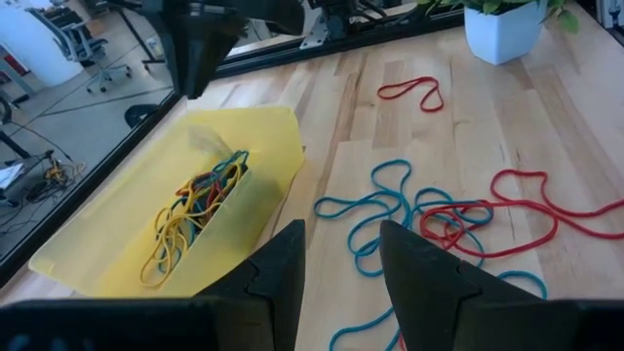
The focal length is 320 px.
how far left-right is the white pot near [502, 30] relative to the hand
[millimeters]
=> right 211 millimeters
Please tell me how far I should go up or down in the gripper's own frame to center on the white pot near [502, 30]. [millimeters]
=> up 93 millimeters
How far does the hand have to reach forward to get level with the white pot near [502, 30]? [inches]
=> 12.3 inches
